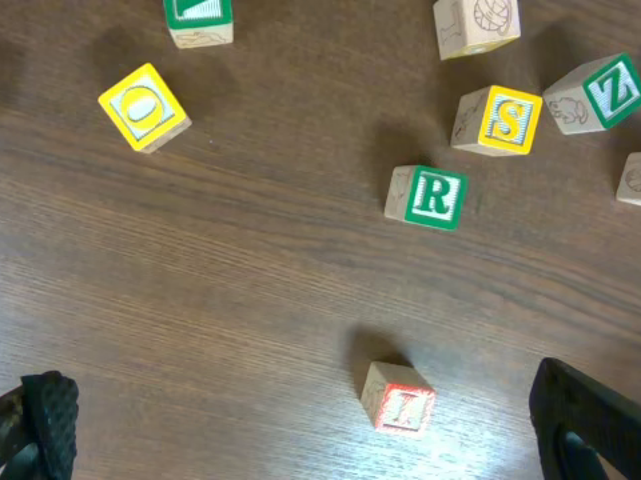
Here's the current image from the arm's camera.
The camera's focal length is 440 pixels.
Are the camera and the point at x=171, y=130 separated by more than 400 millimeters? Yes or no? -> no
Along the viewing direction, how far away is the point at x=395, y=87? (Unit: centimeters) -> Depth: 25.1 centimeters.
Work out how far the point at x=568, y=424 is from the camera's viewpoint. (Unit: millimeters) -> 79 millimeters from the camera.
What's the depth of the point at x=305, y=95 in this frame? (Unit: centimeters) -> It's roughly 24.2 centimeters from the lens.
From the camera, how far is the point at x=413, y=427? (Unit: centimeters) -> It's about 24.9 centimeters away.
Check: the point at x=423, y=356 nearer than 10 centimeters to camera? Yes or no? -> no
